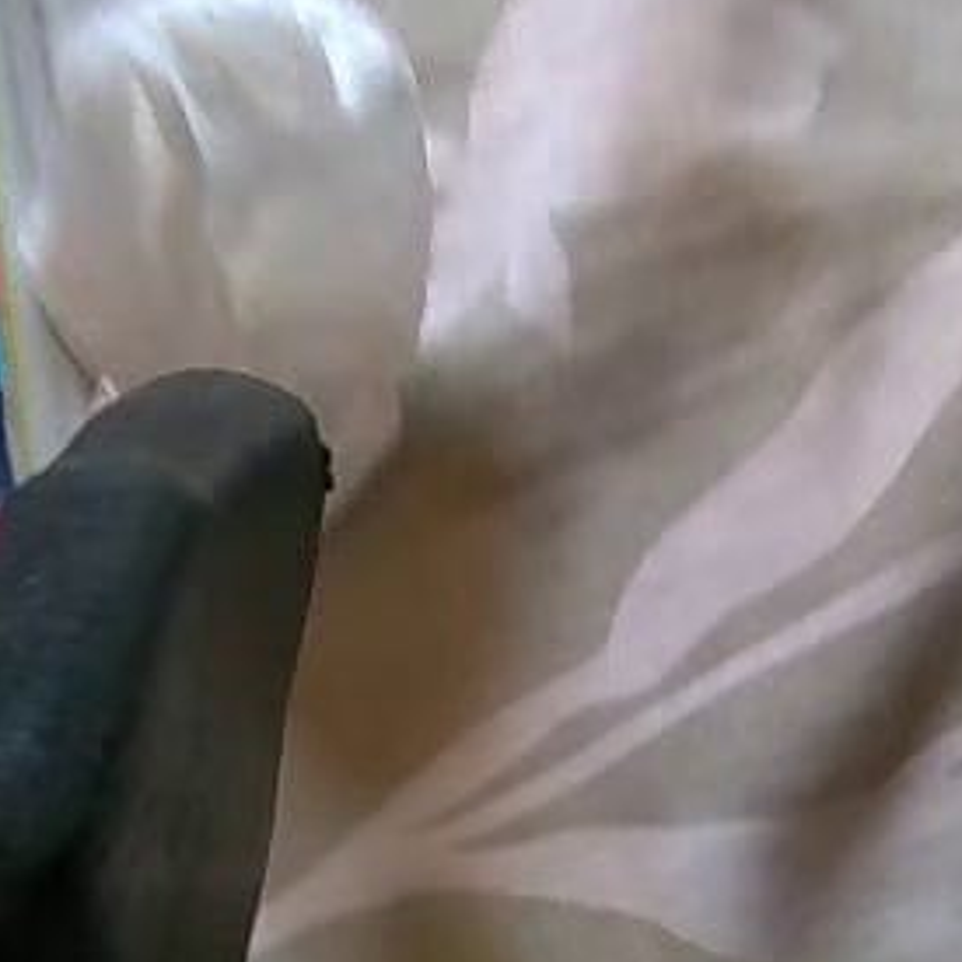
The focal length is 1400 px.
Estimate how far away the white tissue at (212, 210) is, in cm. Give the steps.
Actual span ≈ 3.2 cm
Opposite edges: (42, 178), (424, 250)
Span in the image = √((424 - 42)² + (250 - 178)²) = 389 px
Depth = focal length × actual span / span in the image = 1400 × 3.2 / 389 = 11.5 cm
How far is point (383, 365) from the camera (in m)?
0.12
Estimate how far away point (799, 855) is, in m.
0.11
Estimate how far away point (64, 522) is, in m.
0.07
